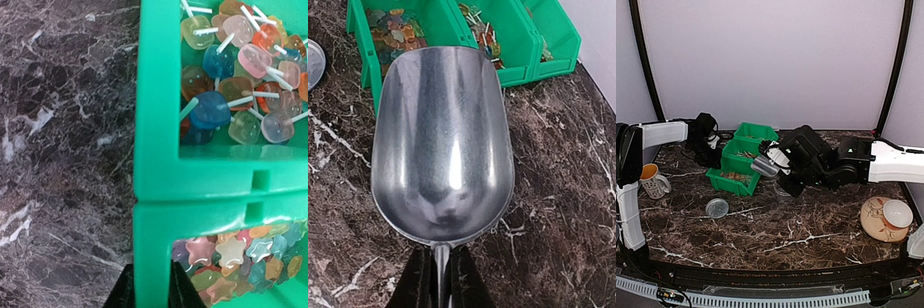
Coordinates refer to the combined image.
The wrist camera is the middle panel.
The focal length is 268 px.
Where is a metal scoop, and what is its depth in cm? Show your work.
Location: (442, 136)
Opposite edges: (371, 176), (514, 176)
Size in pixels = 514 − 371 = 143 px
True size ≈ 5.6 cm
Depth = focal length × true size / size in pixels = 268 × 5.6 / 143 = 10.5 cm
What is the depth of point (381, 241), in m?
0.278
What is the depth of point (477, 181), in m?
0.099
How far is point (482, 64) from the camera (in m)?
0.128
